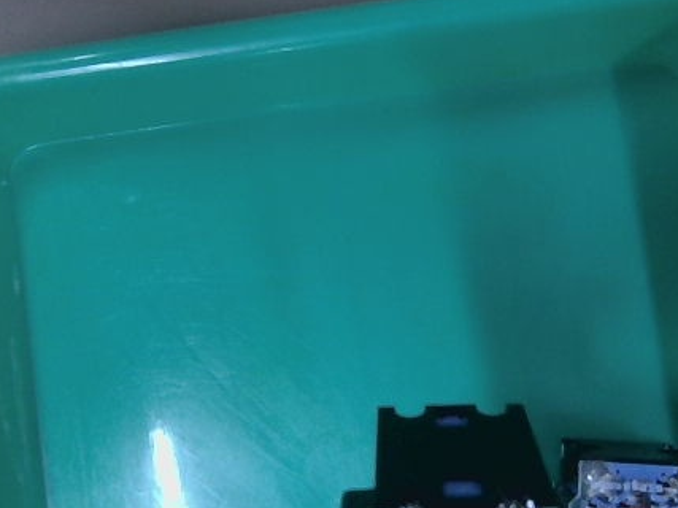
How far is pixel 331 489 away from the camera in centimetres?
22.4

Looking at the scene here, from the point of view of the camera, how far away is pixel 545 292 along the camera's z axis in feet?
0.71

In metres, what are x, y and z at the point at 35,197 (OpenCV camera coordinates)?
(-0.094, -0.018, 0.239)

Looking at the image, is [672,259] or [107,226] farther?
[107,226]

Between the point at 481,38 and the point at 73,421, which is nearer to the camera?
the point at 481,38

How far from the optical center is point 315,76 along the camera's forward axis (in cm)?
21.8

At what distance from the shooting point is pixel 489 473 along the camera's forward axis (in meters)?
0.13

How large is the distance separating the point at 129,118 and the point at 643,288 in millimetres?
163

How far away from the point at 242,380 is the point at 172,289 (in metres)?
0.04

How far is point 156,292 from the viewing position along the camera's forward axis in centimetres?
23.3

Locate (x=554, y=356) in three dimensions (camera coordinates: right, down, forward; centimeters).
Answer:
(6.4, 3.1, 21.6)

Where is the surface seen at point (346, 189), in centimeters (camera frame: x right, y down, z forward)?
(0.3, -2.0, 22.6)

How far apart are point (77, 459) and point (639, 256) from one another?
182 mm

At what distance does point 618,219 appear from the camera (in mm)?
214

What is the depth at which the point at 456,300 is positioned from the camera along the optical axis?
22.0 centimetres

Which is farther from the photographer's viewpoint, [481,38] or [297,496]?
[297,496]

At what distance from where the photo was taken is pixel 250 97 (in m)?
0.23

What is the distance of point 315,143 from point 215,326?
6.4cm

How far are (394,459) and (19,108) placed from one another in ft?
0.51

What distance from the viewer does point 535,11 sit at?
196mm

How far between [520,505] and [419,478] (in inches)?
0.71
